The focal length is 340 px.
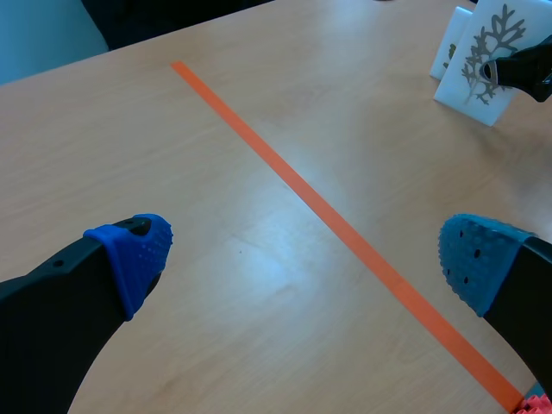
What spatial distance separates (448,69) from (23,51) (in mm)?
900

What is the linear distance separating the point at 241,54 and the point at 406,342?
1.534 ft

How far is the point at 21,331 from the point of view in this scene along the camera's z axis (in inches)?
2.47

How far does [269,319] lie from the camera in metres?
0.297

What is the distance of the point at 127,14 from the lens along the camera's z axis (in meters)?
0.773

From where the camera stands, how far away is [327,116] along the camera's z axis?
1.484ft

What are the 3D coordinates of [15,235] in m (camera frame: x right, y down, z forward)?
(-0.268, 0.022, 0.342)

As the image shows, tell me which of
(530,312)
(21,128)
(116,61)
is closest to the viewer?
(530,312)

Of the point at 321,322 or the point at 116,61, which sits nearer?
the point at 321,322

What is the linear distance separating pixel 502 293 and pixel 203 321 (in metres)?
0.253

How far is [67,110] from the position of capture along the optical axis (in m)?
0.452

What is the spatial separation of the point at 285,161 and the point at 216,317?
197mm

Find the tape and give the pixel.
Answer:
(328, 216)

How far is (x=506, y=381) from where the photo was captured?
0.886ft

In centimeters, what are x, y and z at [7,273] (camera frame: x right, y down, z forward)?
(-25.8, 5.7, 31.8)

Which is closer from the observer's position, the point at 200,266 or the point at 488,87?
the point at 200,266

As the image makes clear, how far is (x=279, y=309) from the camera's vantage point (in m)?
0.303

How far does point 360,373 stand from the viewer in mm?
273
